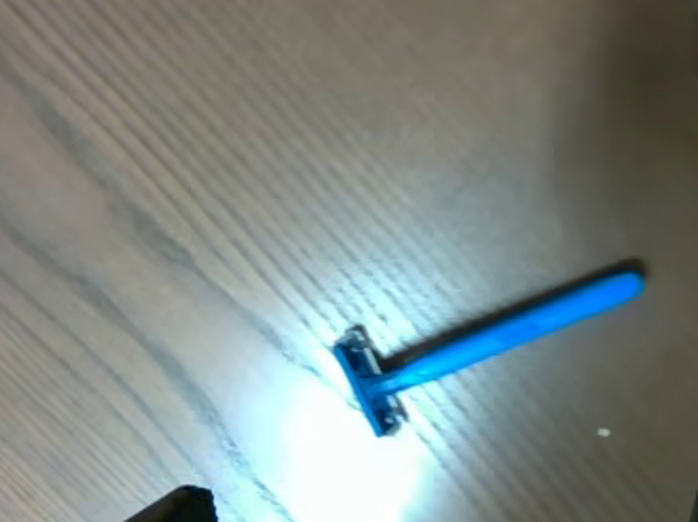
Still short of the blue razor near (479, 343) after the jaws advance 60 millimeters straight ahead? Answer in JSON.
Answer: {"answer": true}
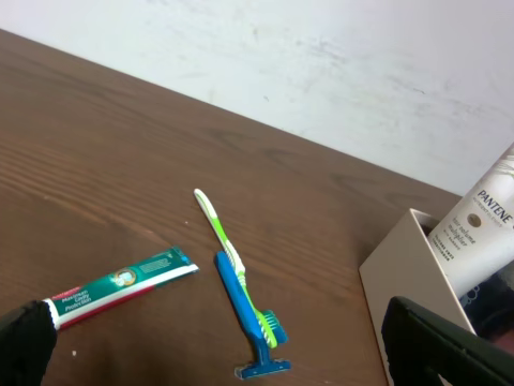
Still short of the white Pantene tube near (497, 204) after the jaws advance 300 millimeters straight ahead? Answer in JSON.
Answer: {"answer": false}
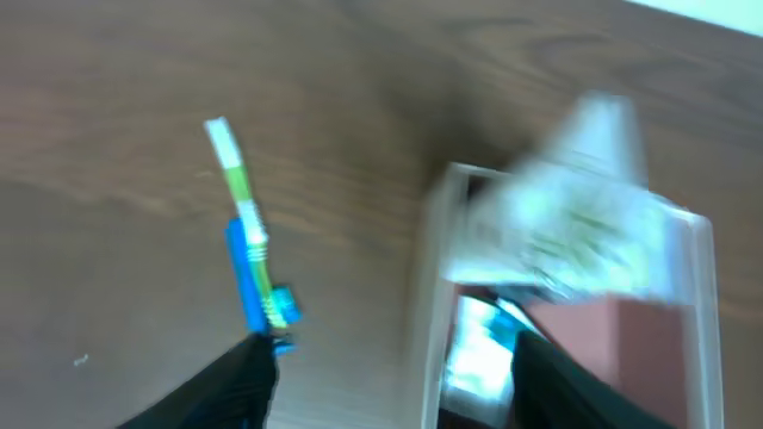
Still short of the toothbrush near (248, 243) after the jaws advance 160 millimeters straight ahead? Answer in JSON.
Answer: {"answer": true}
